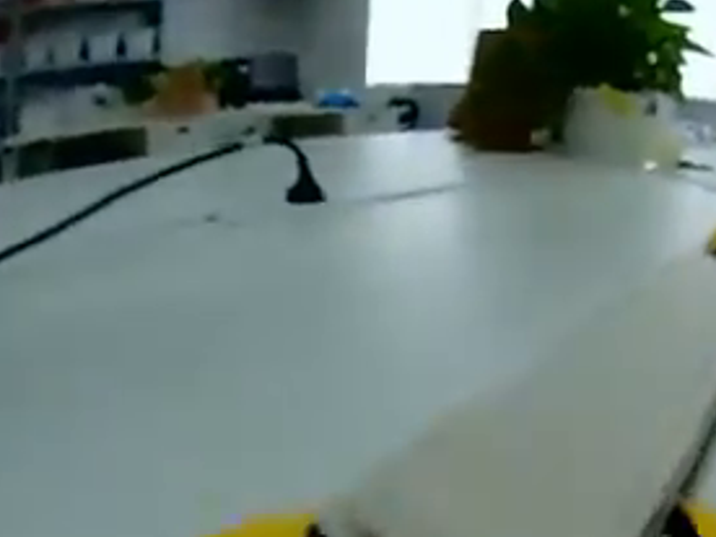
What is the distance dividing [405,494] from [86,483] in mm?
104

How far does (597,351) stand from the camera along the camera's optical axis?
6.03 inches

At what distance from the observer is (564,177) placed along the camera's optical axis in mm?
668

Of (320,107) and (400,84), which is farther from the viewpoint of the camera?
(400,84)

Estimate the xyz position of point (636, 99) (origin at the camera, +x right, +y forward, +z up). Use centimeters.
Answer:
(45.9, 80.7, 29.6)

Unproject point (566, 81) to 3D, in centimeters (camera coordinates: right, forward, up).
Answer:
(36.1, 89.0, 34.3)

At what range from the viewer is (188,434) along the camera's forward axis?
0.166 metres

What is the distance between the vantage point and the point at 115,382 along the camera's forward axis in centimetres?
19.6

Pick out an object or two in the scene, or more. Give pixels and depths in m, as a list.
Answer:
- white table (50, 413): 0.174 m
- potted plant (574, 55): 0.857 m
- long beige cutlery case (569, 442): 0.112 m

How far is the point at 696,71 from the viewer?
2133mm

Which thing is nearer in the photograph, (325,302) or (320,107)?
(325,302)

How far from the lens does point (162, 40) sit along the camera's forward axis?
174.08 inches

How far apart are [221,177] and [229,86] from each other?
2.839 m

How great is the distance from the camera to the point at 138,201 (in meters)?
0.539

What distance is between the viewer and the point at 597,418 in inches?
4.73

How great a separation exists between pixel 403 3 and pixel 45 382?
13.721 feet

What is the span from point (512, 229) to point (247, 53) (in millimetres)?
5074

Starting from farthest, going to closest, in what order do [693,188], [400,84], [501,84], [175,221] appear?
[400,84]
[501,84]
[693,188]
[175,221]
